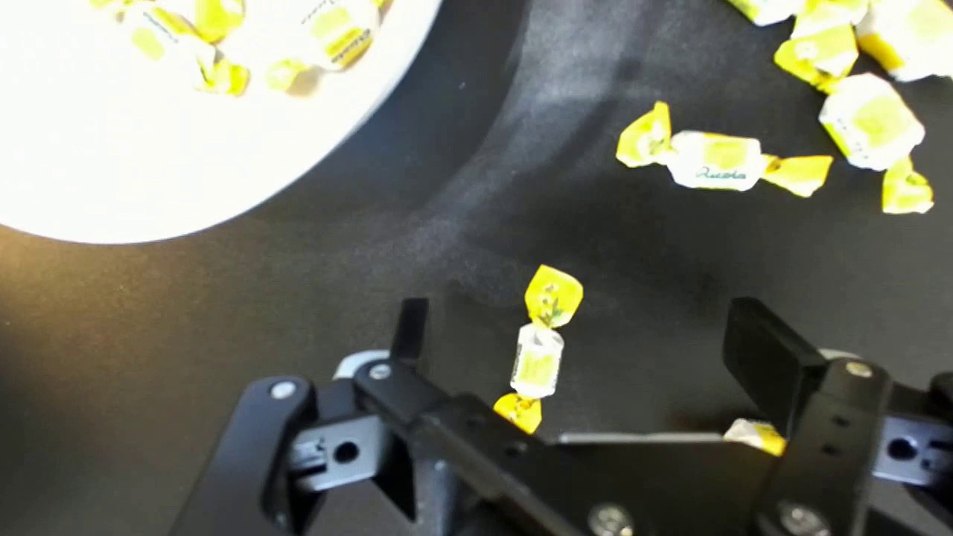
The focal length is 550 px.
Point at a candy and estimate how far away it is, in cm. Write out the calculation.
Pixel: (712, 161)
Opposite edges: (626, 128), (815, 190)
Size in the image = √((815 − 626)² + (190 − 128)²) = 199 px
Physical size ≈ 5.5 cm
Distance from the camera = focal length × physical size / size in the image = 550 × 5.5 / 199 = 15.2 cm
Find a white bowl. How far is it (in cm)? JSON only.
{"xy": [140, 158], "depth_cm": 15.0}
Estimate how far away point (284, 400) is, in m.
0.10
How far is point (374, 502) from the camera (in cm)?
21.3
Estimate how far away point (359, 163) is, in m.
0.18
